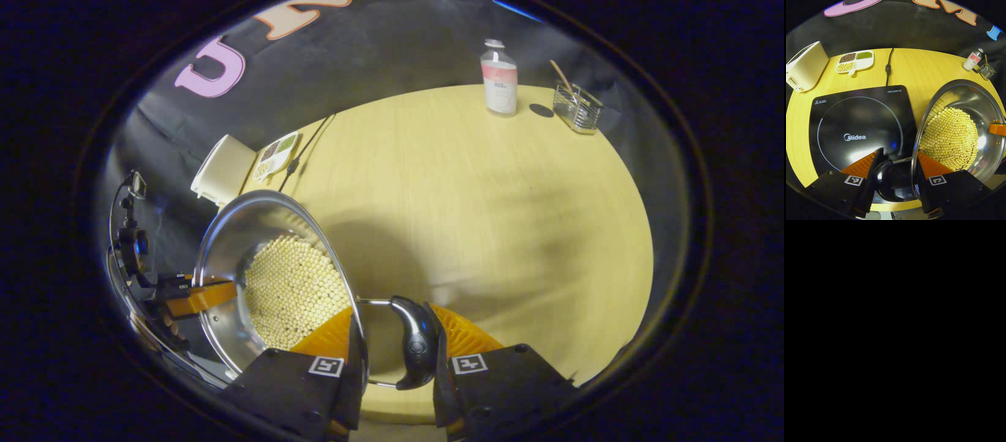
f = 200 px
Do you think the wooden table seen at (490, 202) or the surface at (244, 212) is closer to the camera?
(A) the wooden table seen at (490, 202) (B) the surface at (244, 212)
Answer:
B
which of the surface at (337, 138) and the pot seen at (238, 228) does the camera see from farther away
(A) the surface at (337, 138) (B) the pot seen at (238, 228)
Answer:
A
Please identify which of the surface at (357, 101) and the surface at (518, 202) is nearest the camera.
(A) the surface at (518, 202) (B) the surface at (357, 101)
Answer:
A
At what distance from the camera does the surface at (446, 318) appear?
(A) 4.5 inches (B) 7.9 inches (C) 25.1 inches (D) 14.1 inches
Answer:
A
which is deeper the surface at (336, 106) or the surface at (425, 334)
(A) the surface at (425, 334) (B) the surface at (336, 106)
Answer:
B
